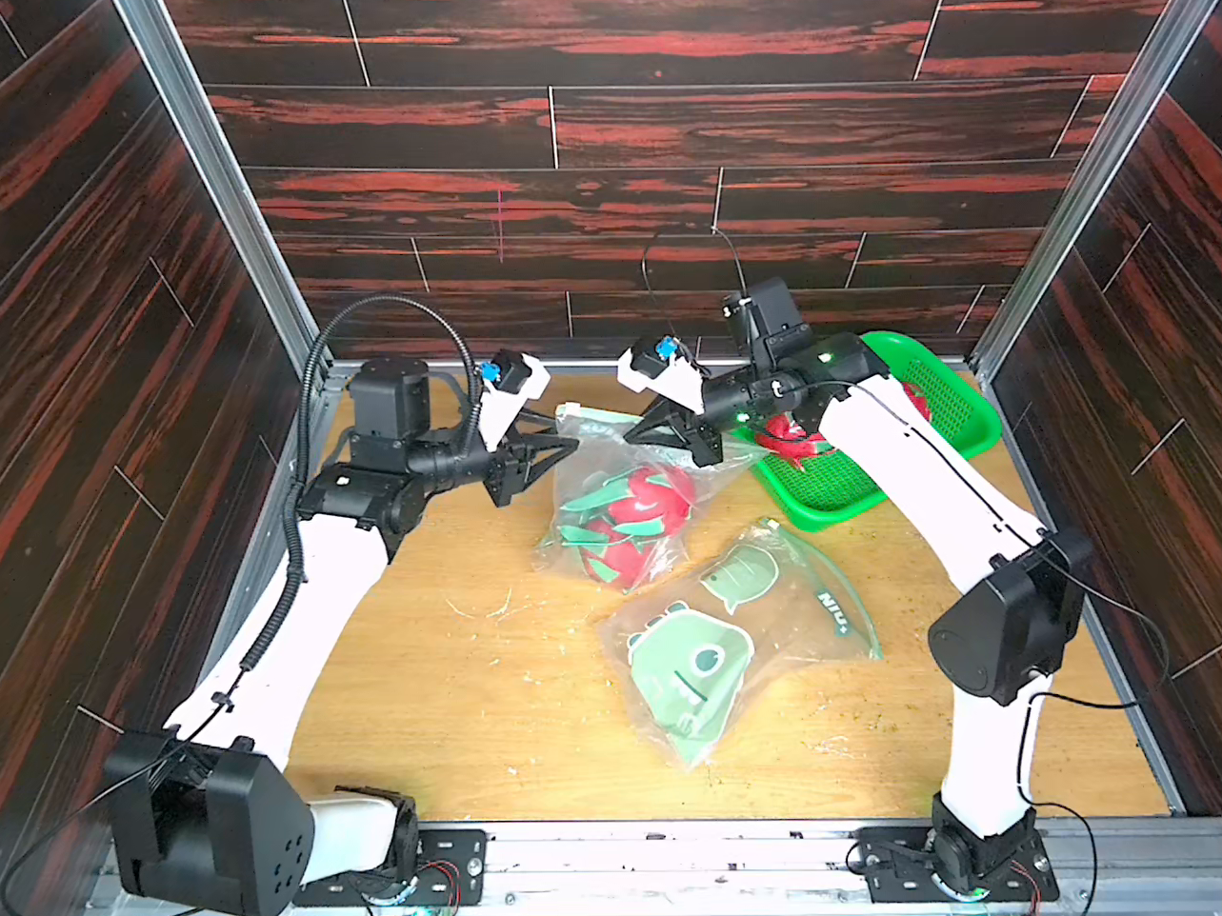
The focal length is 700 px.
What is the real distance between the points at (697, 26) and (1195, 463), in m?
0.77
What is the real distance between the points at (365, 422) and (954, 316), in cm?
101.2
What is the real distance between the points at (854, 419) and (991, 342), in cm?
79.2
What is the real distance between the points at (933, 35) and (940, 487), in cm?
61.1
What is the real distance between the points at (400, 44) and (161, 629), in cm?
76.1
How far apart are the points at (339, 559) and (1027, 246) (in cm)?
107.1
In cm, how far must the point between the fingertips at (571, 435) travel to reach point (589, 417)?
2.6
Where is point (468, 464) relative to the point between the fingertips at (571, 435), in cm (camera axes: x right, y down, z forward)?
-9.2, 2.7, -8.2
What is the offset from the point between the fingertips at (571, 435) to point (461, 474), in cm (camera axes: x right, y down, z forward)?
-9.8, 3.7, -8.3
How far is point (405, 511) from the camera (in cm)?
57.5
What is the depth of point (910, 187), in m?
0.98
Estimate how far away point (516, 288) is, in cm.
112.6
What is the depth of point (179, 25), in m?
0.83
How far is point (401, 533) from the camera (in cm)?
57.2
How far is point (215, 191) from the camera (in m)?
0.96
